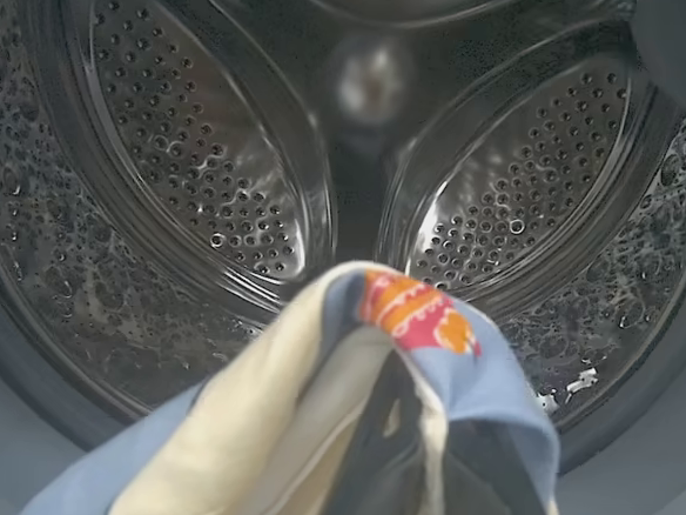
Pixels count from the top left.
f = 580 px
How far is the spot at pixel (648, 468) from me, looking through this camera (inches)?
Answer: Depth: 8in.
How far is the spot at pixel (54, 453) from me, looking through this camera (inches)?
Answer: Depth: 12in.
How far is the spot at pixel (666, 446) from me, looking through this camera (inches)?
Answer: Depth: 8in.
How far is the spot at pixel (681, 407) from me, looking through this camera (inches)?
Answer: Depth: 8in.
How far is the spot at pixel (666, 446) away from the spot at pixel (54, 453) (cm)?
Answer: That's roughly 28cm.
